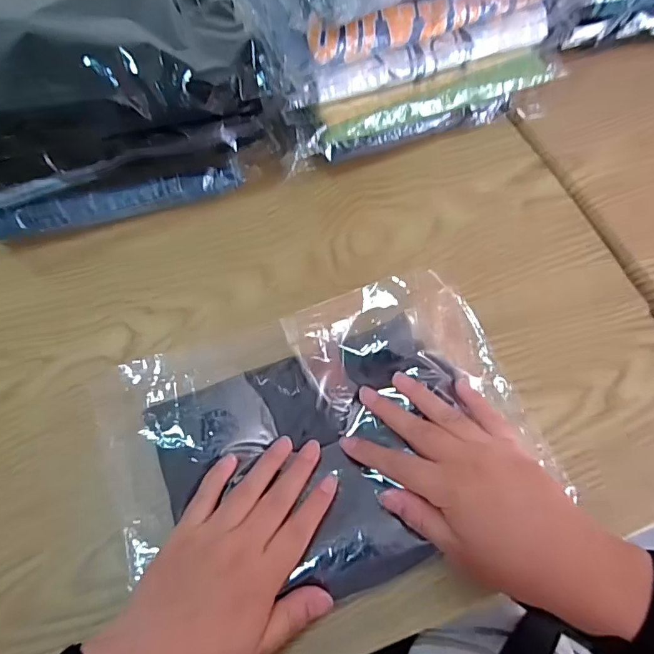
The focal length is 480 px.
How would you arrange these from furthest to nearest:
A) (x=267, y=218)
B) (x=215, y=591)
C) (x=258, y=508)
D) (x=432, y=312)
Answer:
(x=267, y=218) → (x=432, y=312) → (x=258, y=508) → (x=215, y=591)

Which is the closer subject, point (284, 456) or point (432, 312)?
point (284, 456)

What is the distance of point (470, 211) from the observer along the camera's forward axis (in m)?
0.449

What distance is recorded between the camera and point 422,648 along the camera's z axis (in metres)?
0.441

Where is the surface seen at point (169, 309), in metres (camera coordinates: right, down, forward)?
(-0.140, -0.017, 0.409)

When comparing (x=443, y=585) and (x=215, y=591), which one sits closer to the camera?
(x=215, y=591)

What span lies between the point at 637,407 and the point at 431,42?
341 millimetres

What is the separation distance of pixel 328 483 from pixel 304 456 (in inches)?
0.92

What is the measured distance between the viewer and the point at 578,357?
1.351 ft

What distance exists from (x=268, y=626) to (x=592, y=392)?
290 mm

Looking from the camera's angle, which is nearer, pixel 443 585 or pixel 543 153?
pixel 443 585

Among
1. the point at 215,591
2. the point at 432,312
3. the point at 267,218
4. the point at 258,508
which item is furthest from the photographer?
the point at 267,218

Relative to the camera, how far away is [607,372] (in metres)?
0.403

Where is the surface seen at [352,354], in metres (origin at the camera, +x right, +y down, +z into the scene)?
(0.017, 0.018, 0.360)

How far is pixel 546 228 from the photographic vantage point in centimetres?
44.7

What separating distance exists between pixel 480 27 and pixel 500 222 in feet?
0.577

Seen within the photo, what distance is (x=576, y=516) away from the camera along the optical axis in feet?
0.949

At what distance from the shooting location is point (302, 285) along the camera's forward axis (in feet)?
1.377

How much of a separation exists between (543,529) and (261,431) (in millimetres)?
180

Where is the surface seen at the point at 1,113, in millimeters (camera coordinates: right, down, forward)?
(-232, -152, 307)

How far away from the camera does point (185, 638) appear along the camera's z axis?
261 millimetres

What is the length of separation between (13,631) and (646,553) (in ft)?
1.289

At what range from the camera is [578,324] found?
41.9 cm
